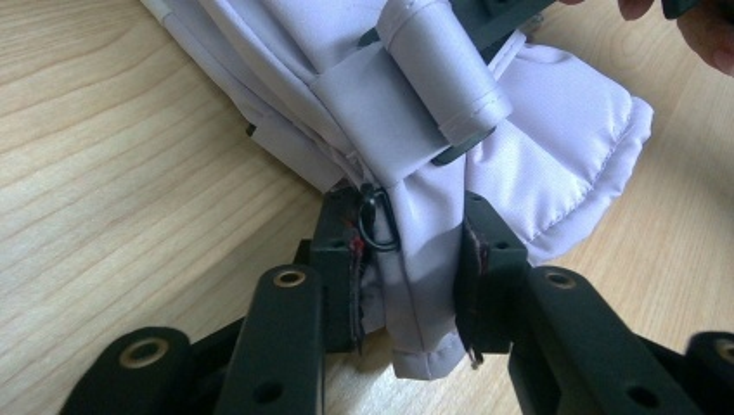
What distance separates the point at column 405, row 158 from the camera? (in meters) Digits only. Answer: 0.078
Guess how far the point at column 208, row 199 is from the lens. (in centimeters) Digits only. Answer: 10.9
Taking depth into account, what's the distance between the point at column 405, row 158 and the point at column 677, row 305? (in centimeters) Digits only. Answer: 16.7
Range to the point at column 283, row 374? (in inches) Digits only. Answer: 2.0
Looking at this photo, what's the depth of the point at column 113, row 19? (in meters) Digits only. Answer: 0.118
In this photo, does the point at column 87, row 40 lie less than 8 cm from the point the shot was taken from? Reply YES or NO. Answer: NO.
